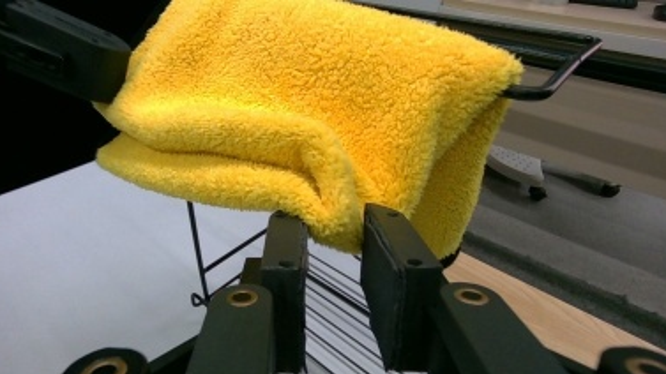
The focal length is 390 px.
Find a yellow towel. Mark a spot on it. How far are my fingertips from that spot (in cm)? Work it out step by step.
Where the fingertips would meet: at (331, 233), depth: about 11.2 cm
Yellow towel: at (308, 108), depth: about 13.5 cm
Forward = object depth - fingertip depth = 13.5 - 11.2 = 2.3 cm
Right of the fingertips: about -0.6 cm
Down from the fingertips: about -4.3 cm
Straight-line distance = sqrt(forward^2 + right^2 + down^2) = sqrt(2.3^2 + (-0.6)^2 + (-4.3)^2) = 4.9 cm
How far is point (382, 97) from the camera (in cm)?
10.3
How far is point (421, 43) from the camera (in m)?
0.10
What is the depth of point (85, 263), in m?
0.41
